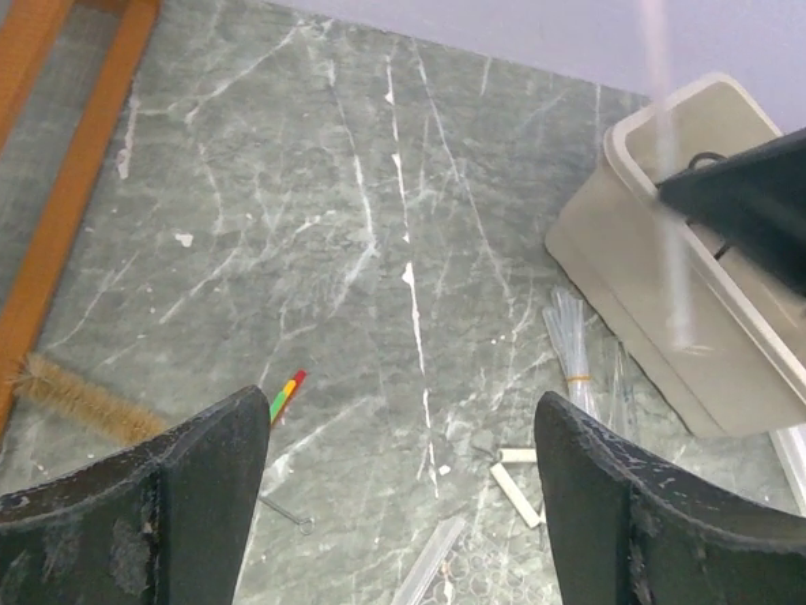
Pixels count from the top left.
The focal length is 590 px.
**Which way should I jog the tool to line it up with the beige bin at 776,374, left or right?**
right

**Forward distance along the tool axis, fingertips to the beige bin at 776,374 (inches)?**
6.6 inches

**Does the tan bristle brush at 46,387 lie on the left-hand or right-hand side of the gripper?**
left

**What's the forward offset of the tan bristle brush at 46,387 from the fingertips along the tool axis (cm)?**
10.9 centimeters

